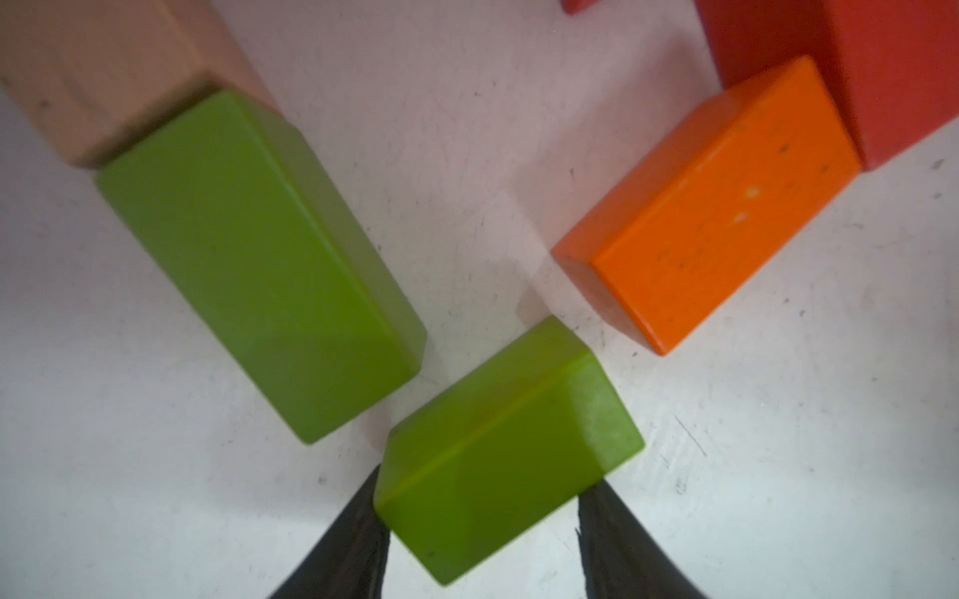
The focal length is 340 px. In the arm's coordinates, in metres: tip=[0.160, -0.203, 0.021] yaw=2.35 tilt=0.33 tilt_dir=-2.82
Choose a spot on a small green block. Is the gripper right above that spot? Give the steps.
Small green block: at (508, 450)
Spot straight below the gripper: (480, 484)
Gap right in the image ≈ 0.004 m
Gap up in the image ≈ 0.018 m
Image right, in the arm's axes = (cos(yaw), sin(yaw)) = (cos(2.35), sin(2.35)) = (-0.703, 0.711)
Image up, in the arm's axes = (-sin(yaw), cos(yaw)) = (-0.711, -0.703)
Move = gap right * image right + gap up * image up = 0.004 * (-0.703, 0.711) + 0.018 * (-0.711, -0.703) = (-0.016, -0.010) m
New position = tip + move = (0.160, -0.203) + (-0.016, -0.010) = (0.144, -0.213) m
Length of the move = sqrt((-0.016)^2 + (-0.010)^2) = 0.019 m
Lined up (within 0.02 m)? 0.019 < 0.02, so yes
